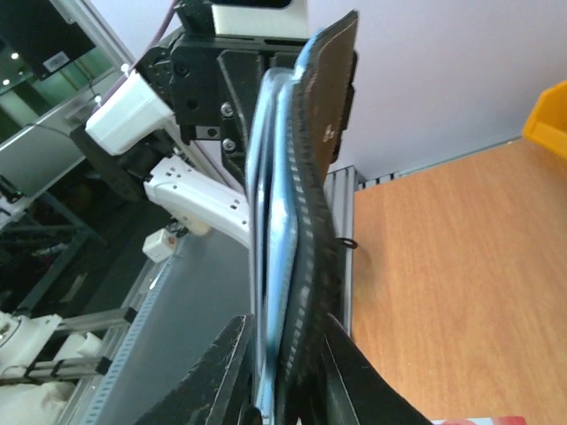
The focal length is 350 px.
- Can you tell how far pixel (457, 70) is from the camera? Give it in m. Answer in a sentence.
- The camera is 0.580 metres from pixel (457, 70).
- Depth of pixel (498, 402) from the viewer? Give it in m. Tell me briefly.
- Depth: 0.337 metres.
- How far away does pixel (548, 319) sit from the point where this was shot? Give it in m. Tell me briefly.
- Estimated at 0.364 metres.
- Estimate depth: pixel (82, 245). Give it in m. Tell me briefly.
- About 3.470 metres from the camera.
- What's the distance between pixel (82, 245) and pixel (498, 402)? Give it in m. Tell me briefly.
- Somewhere around 3.833 metres.
- How much extra distance from the camera does pixel (125, 247) have compared with pixel (443, 158)? Give it in m. Tell me briefly.
- 2.563 metres, approximately.
